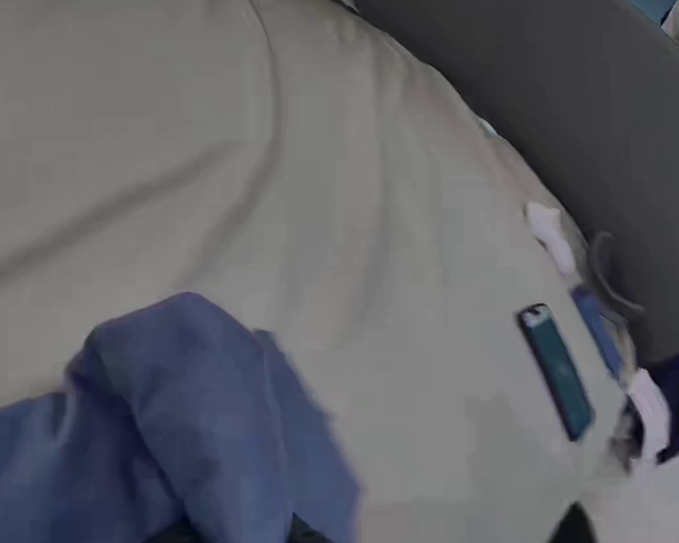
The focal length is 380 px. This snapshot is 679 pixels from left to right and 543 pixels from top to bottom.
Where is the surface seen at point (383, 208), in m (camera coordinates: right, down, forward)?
(0.043, -0.061, 0.362)

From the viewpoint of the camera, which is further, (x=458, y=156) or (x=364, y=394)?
(x=458, y=156)

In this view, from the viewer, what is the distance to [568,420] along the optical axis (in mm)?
355

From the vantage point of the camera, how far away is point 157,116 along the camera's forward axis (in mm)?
285

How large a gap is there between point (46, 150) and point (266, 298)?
0.196 metres

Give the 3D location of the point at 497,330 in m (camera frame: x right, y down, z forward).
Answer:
(0.162, 0.052, 0.365)

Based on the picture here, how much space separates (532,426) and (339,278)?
24.1 centimetres

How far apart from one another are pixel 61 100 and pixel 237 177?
175 mm

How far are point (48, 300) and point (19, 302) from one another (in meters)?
0.016

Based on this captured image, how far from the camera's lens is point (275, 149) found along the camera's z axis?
1.085 feet

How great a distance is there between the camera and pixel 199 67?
0.371 meters

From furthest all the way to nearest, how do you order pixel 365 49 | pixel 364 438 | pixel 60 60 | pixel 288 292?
pixel 365 49
pixel 60 60
pixel 288 292
pixel 364 438

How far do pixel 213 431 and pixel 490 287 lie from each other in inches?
14.49

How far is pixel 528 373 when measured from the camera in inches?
14.28

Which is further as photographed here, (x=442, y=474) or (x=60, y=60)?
(x=60, y=60)

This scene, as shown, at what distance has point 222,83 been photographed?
1.199ft

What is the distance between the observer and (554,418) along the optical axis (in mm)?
354

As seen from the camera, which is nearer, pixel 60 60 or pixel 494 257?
pixel 60 60

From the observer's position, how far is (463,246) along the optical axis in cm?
41.4

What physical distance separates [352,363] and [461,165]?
430 mm

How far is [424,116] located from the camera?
0.605 meters

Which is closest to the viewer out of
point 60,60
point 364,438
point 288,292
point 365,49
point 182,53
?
point 364,438

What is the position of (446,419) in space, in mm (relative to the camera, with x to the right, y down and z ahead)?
(83, 103, 258)
